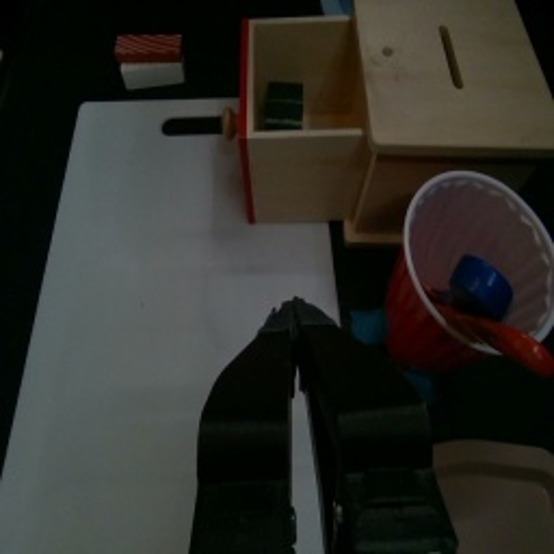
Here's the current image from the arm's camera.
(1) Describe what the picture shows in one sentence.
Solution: A dark gripper points over a white board, with a wooden box and its open drawer, a red cup holding a blue object, and small blocks nearby.
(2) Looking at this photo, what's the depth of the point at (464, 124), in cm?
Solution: About 24.3 centimeters.
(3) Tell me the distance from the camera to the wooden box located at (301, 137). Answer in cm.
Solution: About 25.0 centimeters.
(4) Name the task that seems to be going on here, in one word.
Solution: Sorting
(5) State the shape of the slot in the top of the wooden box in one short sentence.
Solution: The slot is long and narrow with rounded ends.
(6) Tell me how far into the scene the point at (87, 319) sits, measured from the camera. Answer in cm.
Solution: About 28.3 centimeters.
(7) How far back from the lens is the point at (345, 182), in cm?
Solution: About 28.8 centimeters.
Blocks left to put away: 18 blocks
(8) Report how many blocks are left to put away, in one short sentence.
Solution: There are 18 blocks left to put away.
